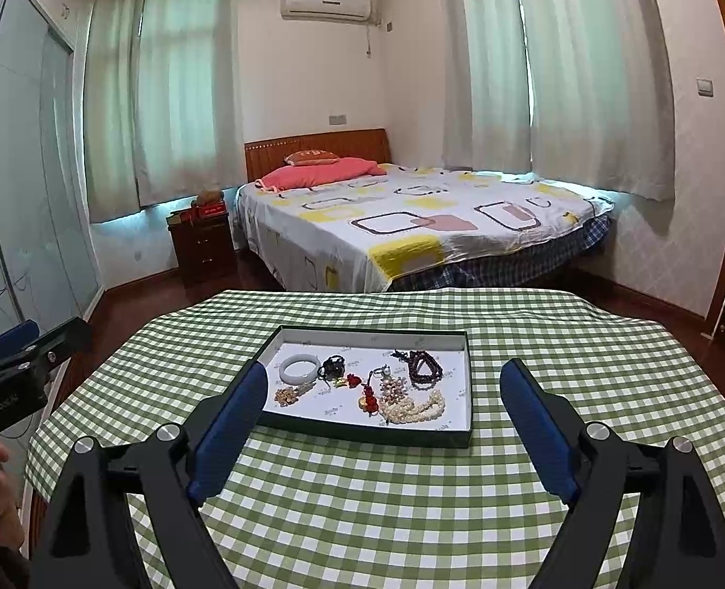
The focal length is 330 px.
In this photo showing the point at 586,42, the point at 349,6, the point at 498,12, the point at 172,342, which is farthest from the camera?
the point at 349,6

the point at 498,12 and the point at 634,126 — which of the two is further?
the point at 498,12

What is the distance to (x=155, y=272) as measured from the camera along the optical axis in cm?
237.6

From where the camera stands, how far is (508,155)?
1.768 metres

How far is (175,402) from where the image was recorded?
46.0 centimetres

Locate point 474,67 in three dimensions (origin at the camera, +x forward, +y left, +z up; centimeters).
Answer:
(168.6, -69.9, 145.6)

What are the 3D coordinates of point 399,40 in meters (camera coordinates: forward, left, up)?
(2.331, -0.291, 2.267)

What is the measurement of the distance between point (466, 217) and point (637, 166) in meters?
1.016

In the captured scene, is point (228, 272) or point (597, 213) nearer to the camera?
point (597, 213)

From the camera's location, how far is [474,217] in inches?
43.06

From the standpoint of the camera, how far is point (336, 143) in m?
2.739

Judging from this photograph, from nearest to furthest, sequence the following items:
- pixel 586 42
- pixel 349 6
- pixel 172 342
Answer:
1. pixel 172 342
2. pixel 586 42
3. pixel 349 6

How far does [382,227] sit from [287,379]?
0.630 m

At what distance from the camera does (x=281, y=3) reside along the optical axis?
200.5cm

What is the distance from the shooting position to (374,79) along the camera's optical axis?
8.924ft

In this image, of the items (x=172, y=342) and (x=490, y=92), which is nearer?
(x=172, y=342)

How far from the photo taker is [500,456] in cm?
33.2

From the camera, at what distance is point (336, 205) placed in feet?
4.529

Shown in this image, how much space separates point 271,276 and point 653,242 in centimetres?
234.8

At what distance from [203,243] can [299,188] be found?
795 mm

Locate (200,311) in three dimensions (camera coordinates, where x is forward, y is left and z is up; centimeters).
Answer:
(76.7, 40.7, -4.6)

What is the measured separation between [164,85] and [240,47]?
0.713 metres

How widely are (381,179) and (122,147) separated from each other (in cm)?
198.8
